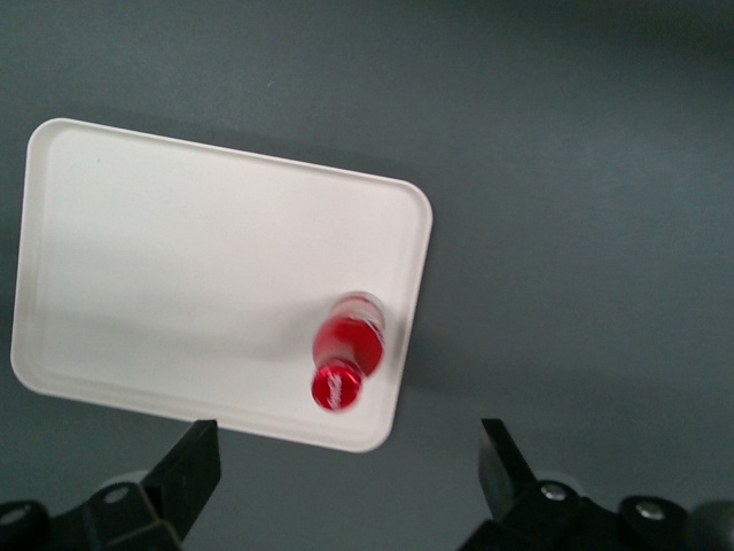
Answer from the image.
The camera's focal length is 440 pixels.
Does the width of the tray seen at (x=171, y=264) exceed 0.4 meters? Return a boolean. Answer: False
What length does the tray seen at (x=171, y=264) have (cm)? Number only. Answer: 38.7
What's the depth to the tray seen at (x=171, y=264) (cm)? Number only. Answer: 42.6
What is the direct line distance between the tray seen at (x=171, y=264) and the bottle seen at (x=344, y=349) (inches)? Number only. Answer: 9.2
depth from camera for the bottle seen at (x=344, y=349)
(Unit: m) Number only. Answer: 0.284
